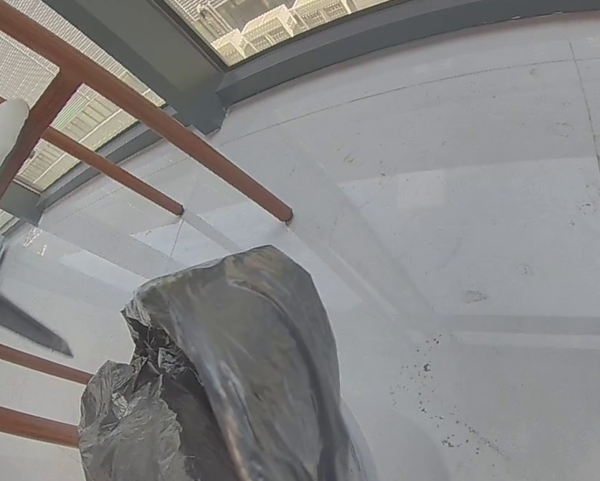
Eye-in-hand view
Estimate how far from the lens the surface at (317, 267) is. -> About 56.5 cm.
Estimate how far from the lens the surface at (508, 38) is. -> About 58.1 cm.
Estimate how far from the lens the surface at (216, 6) is. -> About 81.0 cm.
Estimate how far from the lens the surface at (58, 435) is. -> About 36.3 cm.
Estimate how far from the lens the surface at (105, 117) is. -> About 124.4 cm.
Estimate how far from the lens the surface at (412, 163) is. -> About 55.9 cm.
Camera distance of the surface at (497, 102)? -> About 52.7 cm.
How far does the surface at (497, 102) sit from the surface at (58, 435)? -> About 75.3 cm.
